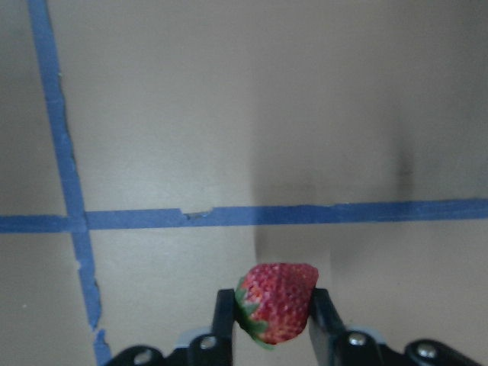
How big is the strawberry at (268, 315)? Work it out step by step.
Real size ~ 3.3 cm
Endpoints: (261, 345), (282, 263)
Apparent size = sqrt((282 - 261)**2 + (345 - 263)**2) = 85 px
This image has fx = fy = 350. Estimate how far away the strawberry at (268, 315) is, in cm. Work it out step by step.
Distance from the camera = focal length * real size / apparent size = 350 * 3.3 / 85 = 13.6 cm
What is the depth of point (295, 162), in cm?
16.5
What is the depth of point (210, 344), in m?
0.11
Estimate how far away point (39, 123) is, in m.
0.17
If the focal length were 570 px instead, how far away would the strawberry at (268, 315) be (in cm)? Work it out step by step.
Distance from the camera = focal length * real size / apparent size = 570 * 3.3 / 85 = 22.1 cm
